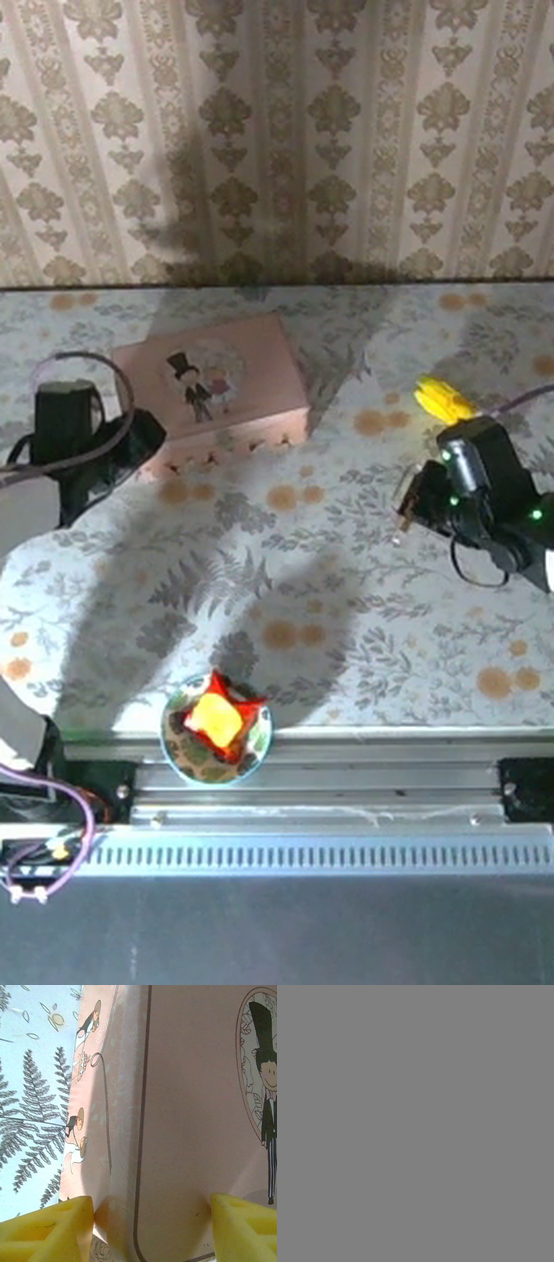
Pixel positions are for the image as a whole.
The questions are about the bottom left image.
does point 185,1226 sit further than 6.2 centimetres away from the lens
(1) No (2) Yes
(2)
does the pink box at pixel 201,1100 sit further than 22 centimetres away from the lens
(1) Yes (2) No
(2)
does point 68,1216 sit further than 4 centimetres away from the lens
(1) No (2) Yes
(2)
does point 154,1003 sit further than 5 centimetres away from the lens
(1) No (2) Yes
(2)
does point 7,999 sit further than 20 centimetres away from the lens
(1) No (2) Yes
(1)
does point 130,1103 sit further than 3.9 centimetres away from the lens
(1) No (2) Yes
(2)
